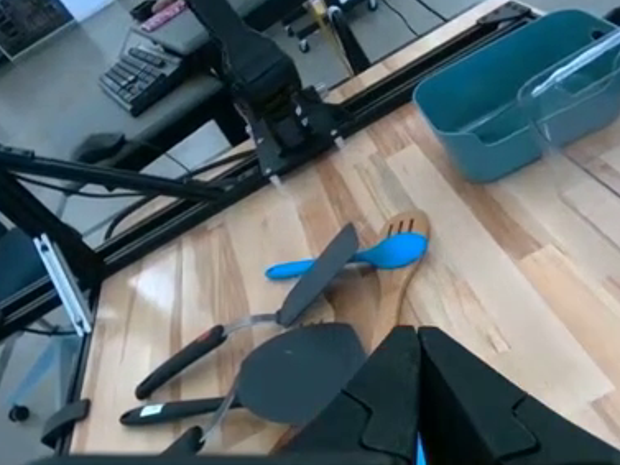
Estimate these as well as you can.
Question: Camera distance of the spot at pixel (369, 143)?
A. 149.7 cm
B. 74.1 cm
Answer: B.

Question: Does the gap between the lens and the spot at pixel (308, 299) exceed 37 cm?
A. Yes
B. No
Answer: A.

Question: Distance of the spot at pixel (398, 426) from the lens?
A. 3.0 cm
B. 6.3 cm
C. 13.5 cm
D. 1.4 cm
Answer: B.

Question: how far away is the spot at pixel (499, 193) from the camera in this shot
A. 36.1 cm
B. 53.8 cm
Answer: B.

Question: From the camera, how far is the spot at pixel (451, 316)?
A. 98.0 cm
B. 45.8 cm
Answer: B.

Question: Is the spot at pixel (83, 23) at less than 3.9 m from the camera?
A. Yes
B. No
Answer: B.

